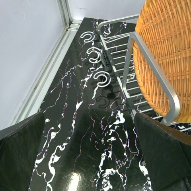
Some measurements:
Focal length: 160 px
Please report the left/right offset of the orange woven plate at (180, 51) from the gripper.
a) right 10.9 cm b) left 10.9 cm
a
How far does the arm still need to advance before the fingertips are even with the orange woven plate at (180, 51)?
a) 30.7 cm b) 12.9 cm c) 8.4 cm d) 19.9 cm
c
